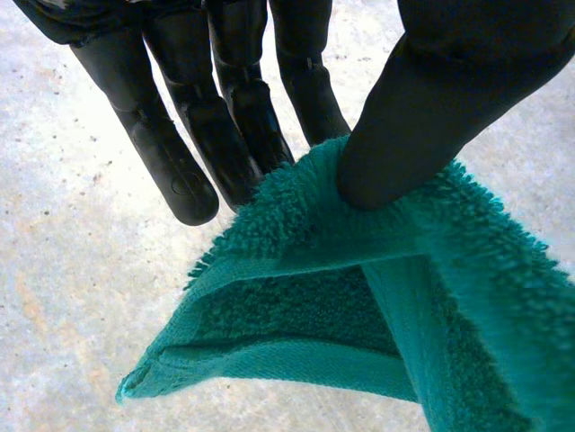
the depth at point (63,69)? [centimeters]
73.0cm from the camera.

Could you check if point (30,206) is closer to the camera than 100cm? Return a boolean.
true

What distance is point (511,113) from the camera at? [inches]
37.5in, roughly.

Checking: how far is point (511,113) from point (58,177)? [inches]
43.3in or so.

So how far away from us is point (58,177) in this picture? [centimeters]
Approximately 65.6cm.

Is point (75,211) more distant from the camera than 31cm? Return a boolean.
true

